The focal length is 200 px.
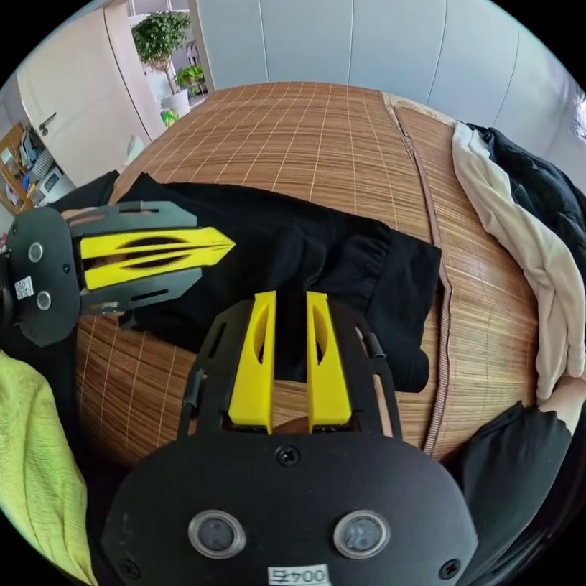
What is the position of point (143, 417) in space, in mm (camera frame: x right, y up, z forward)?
(-230, -186, 218)

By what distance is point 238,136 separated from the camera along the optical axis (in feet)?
1.614

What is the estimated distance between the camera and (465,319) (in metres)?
0.247

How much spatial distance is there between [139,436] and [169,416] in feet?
0.262

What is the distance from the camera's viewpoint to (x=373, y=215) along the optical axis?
1.087 feet

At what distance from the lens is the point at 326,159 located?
0.410 metres

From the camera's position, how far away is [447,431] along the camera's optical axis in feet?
0.609

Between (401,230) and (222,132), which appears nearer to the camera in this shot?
(401,230)

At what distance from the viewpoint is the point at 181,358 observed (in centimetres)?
25.1

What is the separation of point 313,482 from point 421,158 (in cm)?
68.2

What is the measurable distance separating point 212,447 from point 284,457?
21mm

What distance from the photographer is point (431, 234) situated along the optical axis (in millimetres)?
313

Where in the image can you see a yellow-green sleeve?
[11, 442]

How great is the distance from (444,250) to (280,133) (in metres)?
0.528

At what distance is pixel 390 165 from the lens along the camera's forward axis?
401 mm

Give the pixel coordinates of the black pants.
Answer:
(349, 263)

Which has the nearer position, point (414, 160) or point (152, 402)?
point (152, 402)

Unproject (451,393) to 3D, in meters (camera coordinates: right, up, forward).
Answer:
(0.224, -0.138, 0.207)

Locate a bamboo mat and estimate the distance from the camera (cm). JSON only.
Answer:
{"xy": [306, 133], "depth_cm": 47.4}
